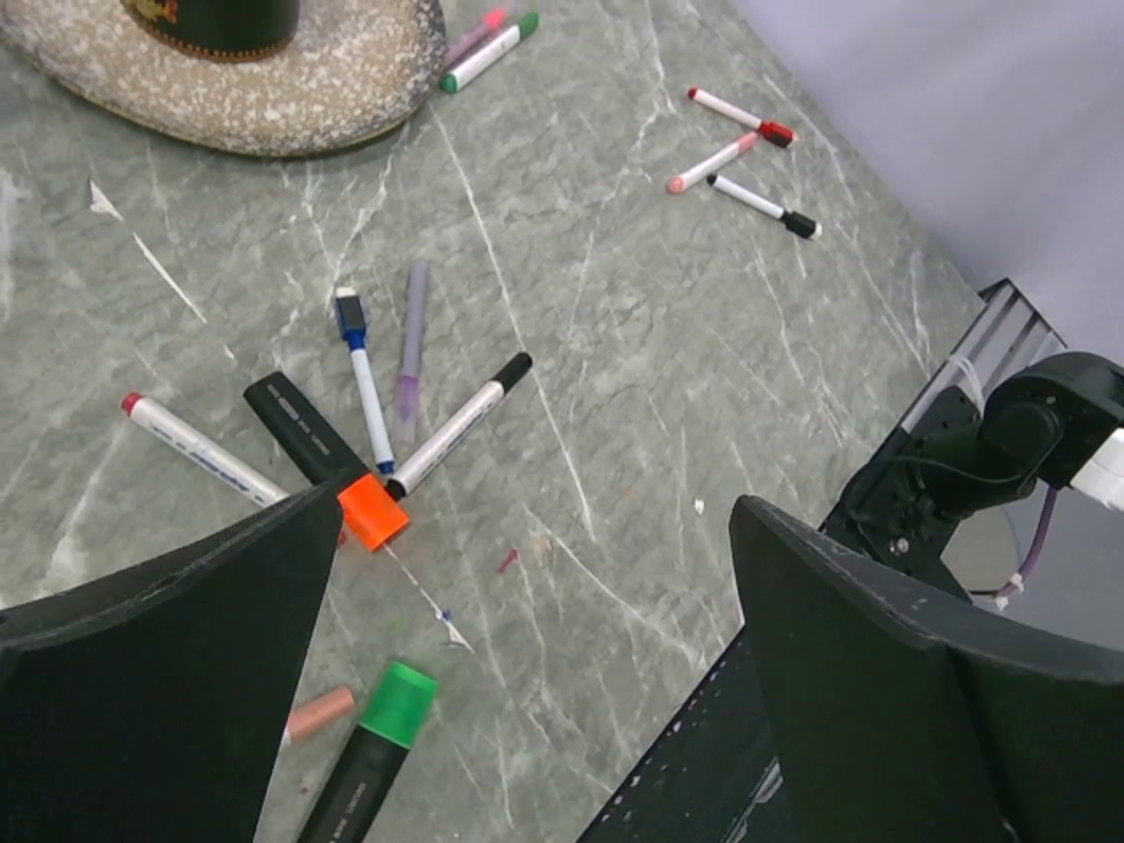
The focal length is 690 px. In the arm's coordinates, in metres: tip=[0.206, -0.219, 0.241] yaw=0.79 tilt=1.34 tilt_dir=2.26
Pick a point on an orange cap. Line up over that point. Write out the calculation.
Orange cap: at (376, 518)
Going straight down, the gripper lands at: (367, 639)
Error right in the image ≈ -0.005 m
Error up in the image ≈ 0.057 m
Image right, in the arm's axes = (cos(yaw), sin(yaw)) = (cos(0.79), sin(0.79)) = (0.704, 0.710)
Image up, in the arm's axes = (-sin(yaw), cos(yaw)) = (-0.710, 0.704)
Move = error right × image right + error up × image up = -0.005 × (0.704, 0.710) + 0.057 × (-0.710, 0.704) = (-0.044, 0.037) m
Goal = tip + move = (0.206, -0.219) + (-0.044, 0.037) = (0.162, -0.182) m
Length of the move = √((-0.044)² + 0.037²) = 0.057 m
Lined up to begin with (within 0.02 m)? 0.057 ≥ 0.02, so no
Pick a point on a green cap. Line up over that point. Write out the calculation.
Green cap: at (396, 712)
Going straight down, the gripper lands at: (367, 639)
Error right in the image ≈ 0.015 m
Error up in the image ≈ -0.034 m
Image right, in the arm's axes = (cos(yaw), sin(yaw)) = (cos(0.79), sin(0.79)) = (0.704, 0.710)
Image up, in the arm's axes = (-sin(yaw), cos(yaw)) = (-0.710, 0.704)
Move = error right × image right + error up × image up = 0.015 × (0.704, 0.710) + (-0.034) × (-0.710, 0.704) = (0.035, -0.013) m
Goal = tip + move = (0.206, -0.219) + (0.035, -0.013) = (0.241, -0.232) m
Length of the move = √(0.035² + (-0.013)²) = 0.037 m
Lined up to begin with (within 0.02 m)? 0.037 ≥ 0.02, so no
